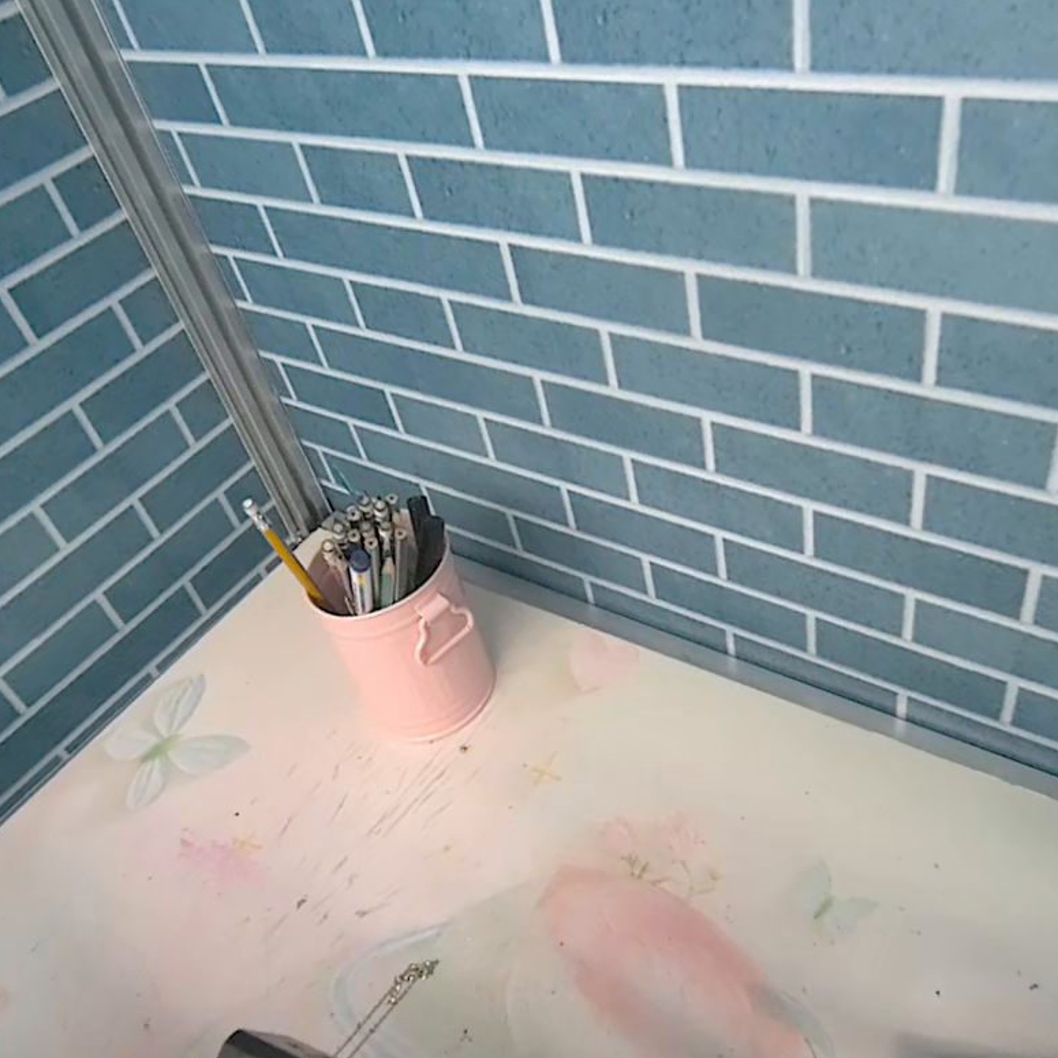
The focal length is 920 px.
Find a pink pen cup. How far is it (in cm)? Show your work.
Pixel: (418, 662)
Opposite edges: (358, 686), (477, 629)
Apparent span = sqrt((477 - 358)^2 + (686 - 629)^2) = 132 px
Physical span ≈ 8.4 cm
Depth = focal length * physical span / apparent span = 920 * 8.4 / 132 = 58.5 cm
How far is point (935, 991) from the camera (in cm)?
47.5
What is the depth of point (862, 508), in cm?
50.2
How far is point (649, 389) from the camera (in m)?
0.535
